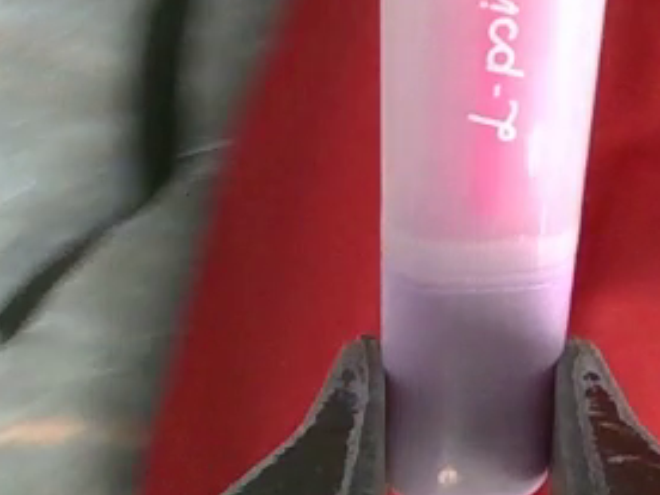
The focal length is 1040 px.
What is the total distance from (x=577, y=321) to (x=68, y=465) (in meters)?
0.16

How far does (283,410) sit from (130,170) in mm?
106

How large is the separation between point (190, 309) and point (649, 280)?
12.8cm

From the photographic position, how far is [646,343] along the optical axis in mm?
236

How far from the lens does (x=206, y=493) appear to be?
262mm

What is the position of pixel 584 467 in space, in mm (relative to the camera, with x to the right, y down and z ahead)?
(24, 21, 95)

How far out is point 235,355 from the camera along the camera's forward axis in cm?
25.8

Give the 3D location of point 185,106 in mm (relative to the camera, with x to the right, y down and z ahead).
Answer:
(-42, -42, 318)

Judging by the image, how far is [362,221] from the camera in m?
0.24

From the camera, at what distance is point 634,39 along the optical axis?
255 mm

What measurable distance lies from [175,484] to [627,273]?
131 millimetres

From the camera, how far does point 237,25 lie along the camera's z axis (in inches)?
12.63

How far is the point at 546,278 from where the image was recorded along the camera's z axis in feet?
0.38

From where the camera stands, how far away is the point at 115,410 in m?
0.32

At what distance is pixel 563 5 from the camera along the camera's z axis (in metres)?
0.10

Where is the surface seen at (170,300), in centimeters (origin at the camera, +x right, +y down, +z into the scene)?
(-4.6, 1.6, 32.4)

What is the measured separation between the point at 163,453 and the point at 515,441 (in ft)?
0.67
